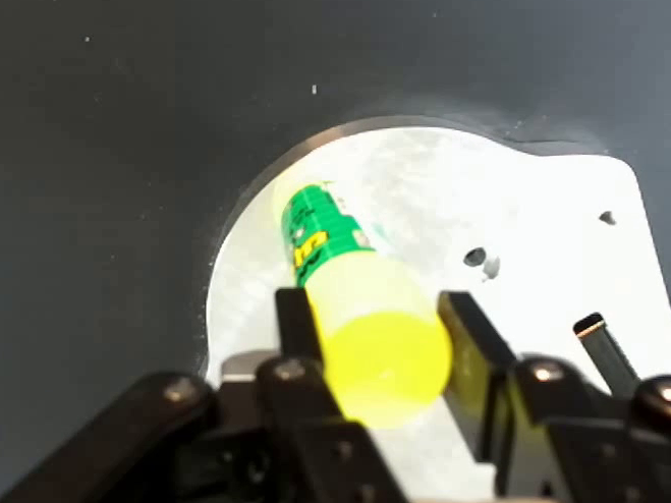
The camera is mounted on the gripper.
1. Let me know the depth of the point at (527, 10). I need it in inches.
10.6 inches
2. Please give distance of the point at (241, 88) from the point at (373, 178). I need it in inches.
2.2 inches
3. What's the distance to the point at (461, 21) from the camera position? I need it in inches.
10.5 inches
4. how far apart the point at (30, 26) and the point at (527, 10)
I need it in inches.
6.8 inches
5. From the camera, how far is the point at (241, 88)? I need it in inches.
10.4 inches
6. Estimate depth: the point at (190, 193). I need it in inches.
10.9 inches
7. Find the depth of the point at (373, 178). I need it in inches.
10.4 inches
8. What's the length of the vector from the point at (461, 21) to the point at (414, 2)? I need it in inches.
0.7 inches
